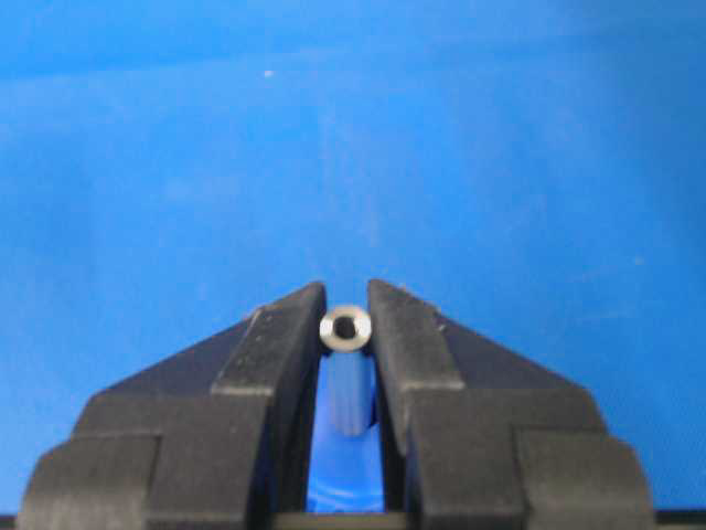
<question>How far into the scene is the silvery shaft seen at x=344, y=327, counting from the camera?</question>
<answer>6.0 inches.</answer>
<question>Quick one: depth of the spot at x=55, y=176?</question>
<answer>11.5 inches.</answer>
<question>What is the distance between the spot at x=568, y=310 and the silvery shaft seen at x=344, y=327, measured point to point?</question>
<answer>5.4 inches.</answer>
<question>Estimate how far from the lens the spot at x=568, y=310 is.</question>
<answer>10.3 inches.</answer>
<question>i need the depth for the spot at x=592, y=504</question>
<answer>2.8 inches.</answer>
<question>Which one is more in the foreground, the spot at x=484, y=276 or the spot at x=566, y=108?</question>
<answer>The spot at x=484, y=276.</answer>
